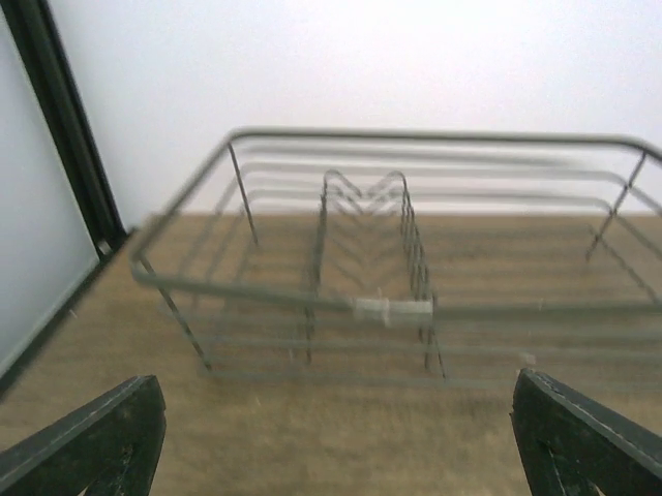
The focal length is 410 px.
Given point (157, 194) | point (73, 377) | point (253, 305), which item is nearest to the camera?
point (73, 377)

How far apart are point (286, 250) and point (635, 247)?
386 mm

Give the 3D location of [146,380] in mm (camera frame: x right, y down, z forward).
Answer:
(-42, 29, 90)

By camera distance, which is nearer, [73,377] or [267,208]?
[73,377]

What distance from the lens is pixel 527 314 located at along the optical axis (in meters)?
0.20

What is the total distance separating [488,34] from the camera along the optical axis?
394mm

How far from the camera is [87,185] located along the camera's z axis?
0.46 meters

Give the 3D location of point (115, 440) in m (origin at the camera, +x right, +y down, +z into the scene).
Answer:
(-0.042, 0.036, 0.077)

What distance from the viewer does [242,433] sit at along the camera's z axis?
0.853ft

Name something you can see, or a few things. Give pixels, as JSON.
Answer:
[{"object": "dish rack", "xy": [497, 306]}]

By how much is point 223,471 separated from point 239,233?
28.2cm

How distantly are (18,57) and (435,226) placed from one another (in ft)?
1.50

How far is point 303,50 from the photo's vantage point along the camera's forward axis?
1.321ft

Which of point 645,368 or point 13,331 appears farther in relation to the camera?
point 13,331

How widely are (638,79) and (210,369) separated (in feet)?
1.66

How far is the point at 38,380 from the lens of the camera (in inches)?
11.60

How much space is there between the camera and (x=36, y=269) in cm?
40.5

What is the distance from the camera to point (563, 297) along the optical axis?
1.225 ft
